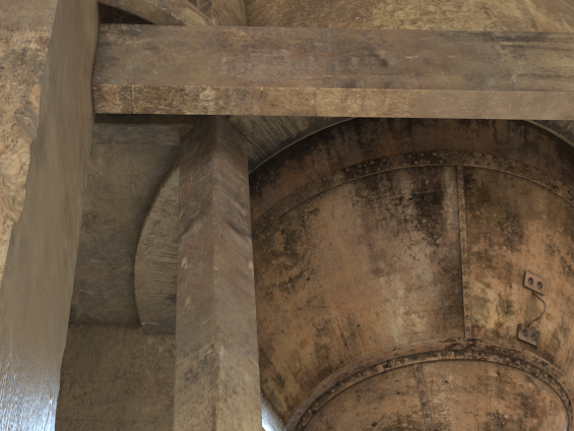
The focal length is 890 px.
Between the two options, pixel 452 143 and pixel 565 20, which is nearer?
pixel 452 143

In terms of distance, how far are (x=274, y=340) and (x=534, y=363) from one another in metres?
1.66

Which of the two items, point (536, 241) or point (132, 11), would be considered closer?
point (132, 11)

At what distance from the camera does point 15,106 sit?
3274 millimetres

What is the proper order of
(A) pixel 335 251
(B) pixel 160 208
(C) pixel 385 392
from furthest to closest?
(B) pixel 160 208 → (A) pixel 335 251 → (C) pixel 385 392

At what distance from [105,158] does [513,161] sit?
8.86 feet

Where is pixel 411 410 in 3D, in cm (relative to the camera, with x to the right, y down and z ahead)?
(75, 115, 527)

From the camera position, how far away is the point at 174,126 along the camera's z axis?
5.97 meters

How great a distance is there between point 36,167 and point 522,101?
3.06 m

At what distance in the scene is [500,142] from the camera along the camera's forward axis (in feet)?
19.8

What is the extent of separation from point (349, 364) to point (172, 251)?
183 cm

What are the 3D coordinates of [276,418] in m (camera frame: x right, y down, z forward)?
(-0.06, 1.38, 6.03)

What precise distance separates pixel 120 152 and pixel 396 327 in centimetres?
225

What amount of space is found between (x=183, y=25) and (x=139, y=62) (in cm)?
47

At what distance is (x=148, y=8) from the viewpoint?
18.1 ft

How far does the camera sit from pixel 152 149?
6242mm

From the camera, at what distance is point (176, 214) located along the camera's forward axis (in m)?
6.47

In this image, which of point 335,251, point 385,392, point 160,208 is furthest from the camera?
point 160,208

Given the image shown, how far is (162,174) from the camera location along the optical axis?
6.37 metres

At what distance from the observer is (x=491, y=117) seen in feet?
17.6

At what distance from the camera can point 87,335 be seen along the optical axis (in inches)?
282

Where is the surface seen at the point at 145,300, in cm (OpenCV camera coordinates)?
(-111, 65, 698)

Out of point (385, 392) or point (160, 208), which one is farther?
point (160, 208)
